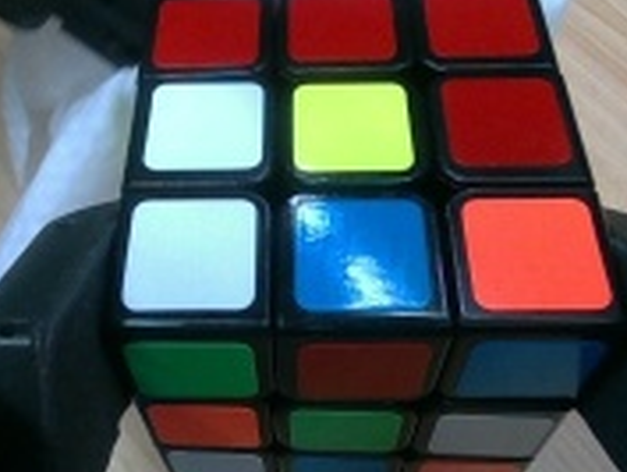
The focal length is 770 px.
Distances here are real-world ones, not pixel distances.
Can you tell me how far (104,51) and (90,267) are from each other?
0.217 ft

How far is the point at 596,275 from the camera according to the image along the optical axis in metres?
0.074

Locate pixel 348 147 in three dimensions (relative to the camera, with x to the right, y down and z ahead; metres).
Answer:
(0.004, -0.009, 0.082)

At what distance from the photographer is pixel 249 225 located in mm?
76

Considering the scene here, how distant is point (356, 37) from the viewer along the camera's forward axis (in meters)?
0.092

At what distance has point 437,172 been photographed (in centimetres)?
8.1

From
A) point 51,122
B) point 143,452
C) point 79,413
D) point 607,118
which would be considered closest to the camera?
point 79,413

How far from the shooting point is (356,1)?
0.096 meters

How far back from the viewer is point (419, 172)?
0.080 m

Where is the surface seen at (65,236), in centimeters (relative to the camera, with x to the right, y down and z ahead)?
(-2.5, 0.0, 7.7)

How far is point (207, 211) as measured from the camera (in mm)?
77

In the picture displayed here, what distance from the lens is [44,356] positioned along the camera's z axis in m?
0.060

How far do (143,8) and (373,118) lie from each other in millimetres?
55

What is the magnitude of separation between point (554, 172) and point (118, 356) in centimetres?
4.8

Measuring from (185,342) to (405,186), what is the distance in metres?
0.027

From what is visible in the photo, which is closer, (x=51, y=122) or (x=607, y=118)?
(x=51, y=122)

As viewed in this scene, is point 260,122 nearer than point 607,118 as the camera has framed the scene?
Yes

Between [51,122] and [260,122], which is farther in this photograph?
[51,122]

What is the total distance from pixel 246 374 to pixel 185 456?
0.092 feet

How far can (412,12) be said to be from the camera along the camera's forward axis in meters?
0.095

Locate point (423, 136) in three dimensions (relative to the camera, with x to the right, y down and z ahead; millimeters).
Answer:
(12, -11, 83)

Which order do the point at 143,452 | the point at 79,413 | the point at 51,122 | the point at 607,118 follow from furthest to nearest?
1. the point at 607,118
2. the point at 143,452
3. the point at 51,122
4. the point at 79,413
